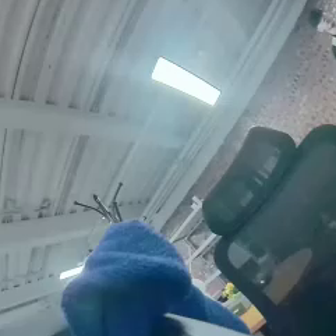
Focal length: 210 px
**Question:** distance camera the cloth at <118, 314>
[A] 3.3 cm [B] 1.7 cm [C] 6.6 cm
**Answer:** [C]

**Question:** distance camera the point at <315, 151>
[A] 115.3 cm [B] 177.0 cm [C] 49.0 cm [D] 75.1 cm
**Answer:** [C]

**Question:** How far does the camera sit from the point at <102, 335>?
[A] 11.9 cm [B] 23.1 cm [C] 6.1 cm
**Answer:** [C]

